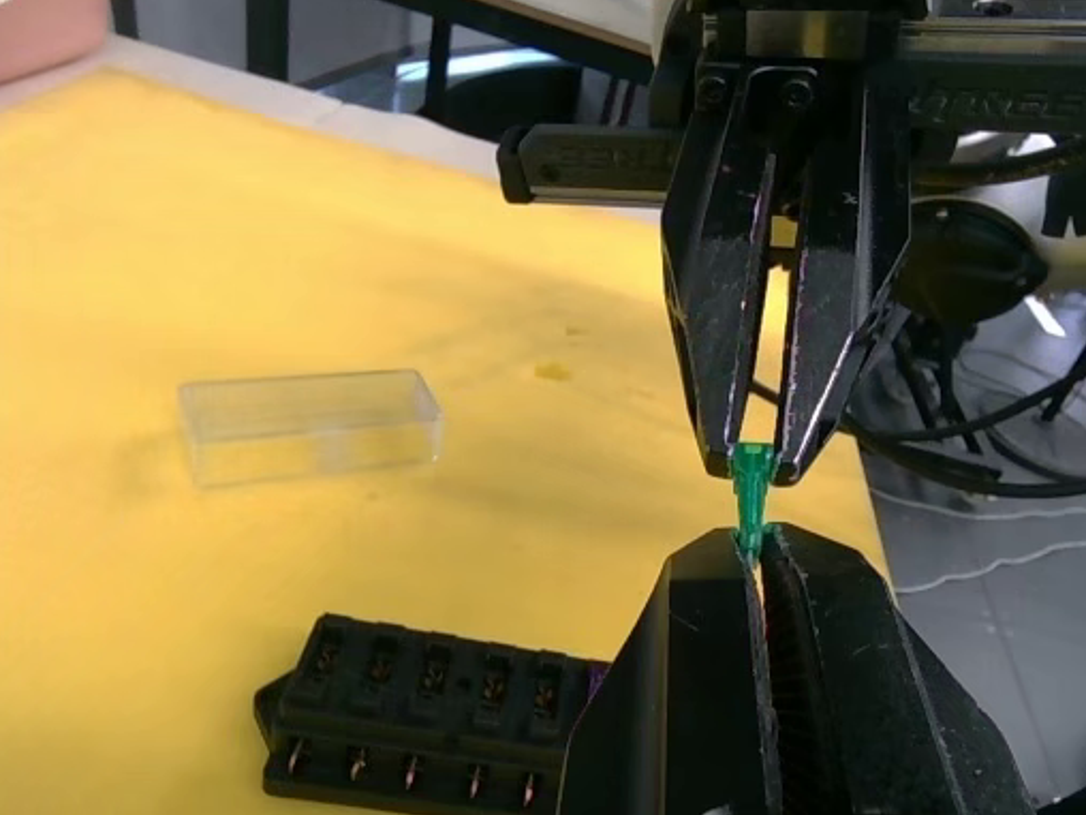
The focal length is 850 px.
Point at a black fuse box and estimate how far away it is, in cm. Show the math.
Pixel: (394, 719)
Endpoints: (409, 810), (438, 633)
Apparent size = √((438 − 409)² + (810 − 633)²) = 179 px
Physical size ≈ 4.8 cm
Depth = focal length × physical size / apparent size = 850 × 4.8 / 179 = 22.8 cm
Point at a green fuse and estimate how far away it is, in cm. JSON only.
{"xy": [753, 458], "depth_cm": 10.4}
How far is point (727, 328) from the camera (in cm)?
10.9
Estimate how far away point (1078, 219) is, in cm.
23.9
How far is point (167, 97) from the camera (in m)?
0.589
